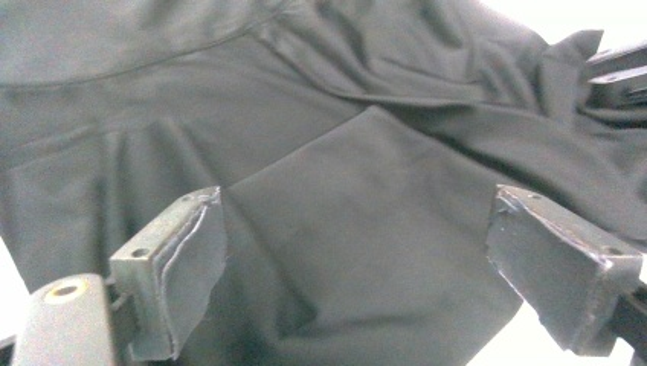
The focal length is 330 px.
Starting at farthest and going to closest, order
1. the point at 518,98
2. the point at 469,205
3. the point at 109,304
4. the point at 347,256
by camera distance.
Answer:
the point at 518,98 → the point at 469,205 → the point at 347,256 → the point at 109,304

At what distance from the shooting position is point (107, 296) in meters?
0.060

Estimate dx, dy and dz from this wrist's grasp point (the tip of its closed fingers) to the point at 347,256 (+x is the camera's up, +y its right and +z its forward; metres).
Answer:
(-0.026, 0.001, 0.038)

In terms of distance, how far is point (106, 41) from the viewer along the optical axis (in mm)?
200

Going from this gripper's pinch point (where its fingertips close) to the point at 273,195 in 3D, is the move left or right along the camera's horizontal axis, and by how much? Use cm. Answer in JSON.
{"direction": "left", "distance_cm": 3.4}

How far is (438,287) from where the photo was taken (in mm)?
151

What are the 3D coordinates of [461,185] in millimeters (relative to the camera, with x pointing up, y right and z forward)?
(-1, 76, 183)

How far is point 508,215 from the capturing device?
0.085 metres

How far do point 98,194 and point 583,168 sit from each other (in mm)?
268

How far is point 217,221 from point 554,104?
9.72 inches

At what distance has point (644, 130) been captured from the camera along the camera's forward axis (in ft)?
0.759

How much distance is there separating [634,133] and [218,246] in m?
0.285

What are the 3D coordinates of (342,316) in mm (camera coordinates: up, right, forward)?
(-56, 8, 138)

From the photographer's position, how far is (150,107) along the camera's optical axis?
0.179 m

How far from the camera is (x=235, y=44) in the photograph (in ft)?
0.705

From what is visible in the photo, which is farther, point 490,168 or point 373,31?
point 373,31

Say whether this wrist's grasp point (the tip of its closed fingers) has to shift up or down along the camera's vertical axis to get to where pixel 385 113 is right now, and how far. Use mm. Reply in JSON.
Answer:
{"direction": "up", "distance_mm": 50}

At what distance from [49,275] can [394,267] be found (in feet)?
0.467

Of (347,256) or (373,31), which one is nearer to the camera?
(347,256)

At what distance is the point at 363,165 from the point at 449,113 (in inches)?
2.90

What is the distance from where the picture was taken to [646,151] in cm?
22.0

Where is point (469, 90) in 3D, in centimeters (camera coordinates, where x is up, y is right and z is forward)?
(6.4, 10.0, 22.6)

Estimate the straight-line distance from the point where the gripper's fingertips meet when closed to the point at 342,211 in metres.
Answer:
0.051

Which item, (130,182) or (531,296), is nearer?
(531,296)

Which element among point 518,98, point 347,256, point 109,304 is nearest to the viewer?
point 109,304

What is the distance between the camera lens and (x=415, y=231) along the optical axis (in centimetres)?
16.4

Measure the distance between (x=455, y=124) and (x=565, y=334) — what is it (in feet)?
0.522
